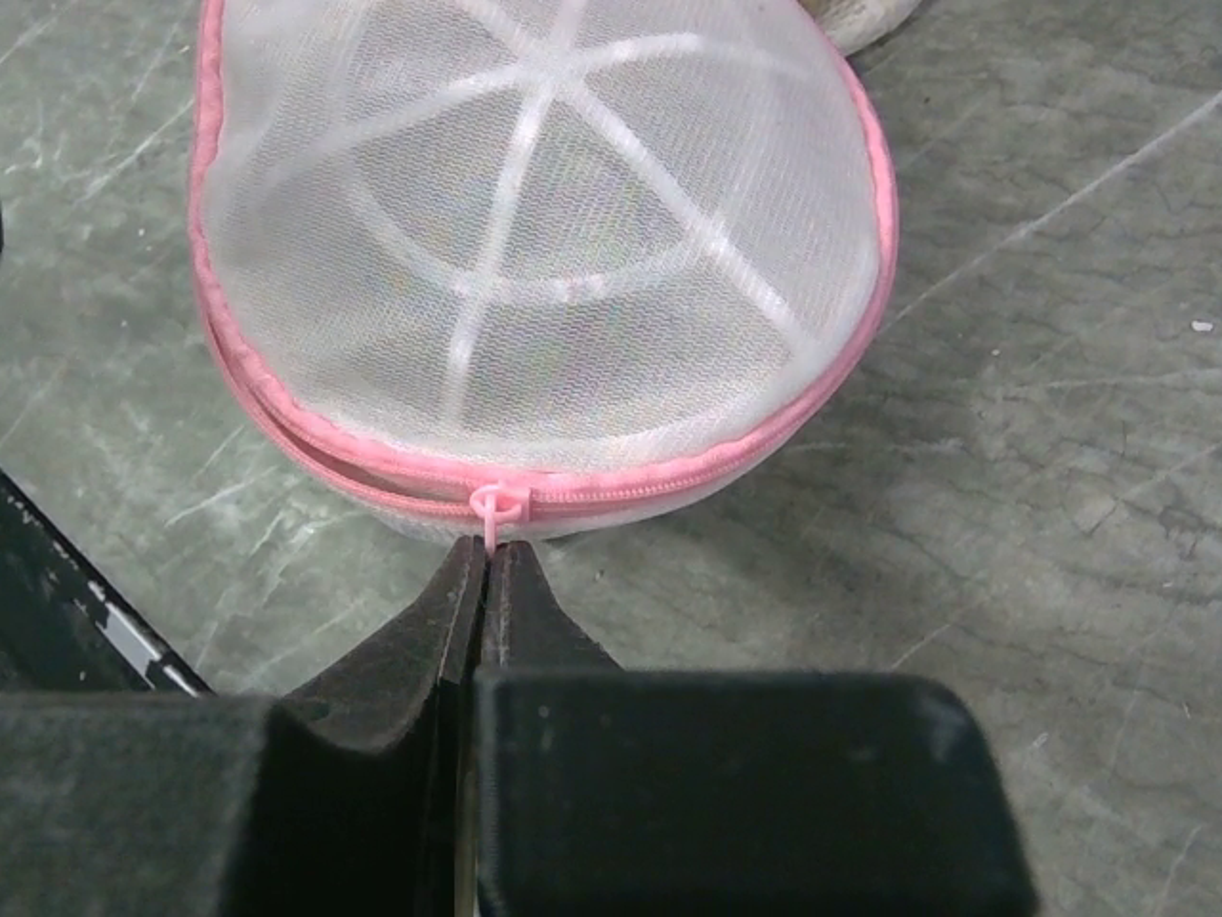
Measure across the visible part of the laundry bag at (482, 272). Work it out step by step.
Actual span ~ 14.4 cm
Edge pixels: (195, 272), (892, 272)
Span in the image = 892 - 195 = 697 px
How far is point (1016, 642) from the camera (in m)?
0.207
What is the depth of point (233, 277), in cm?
17.0
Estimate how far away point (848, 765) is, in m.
0.032
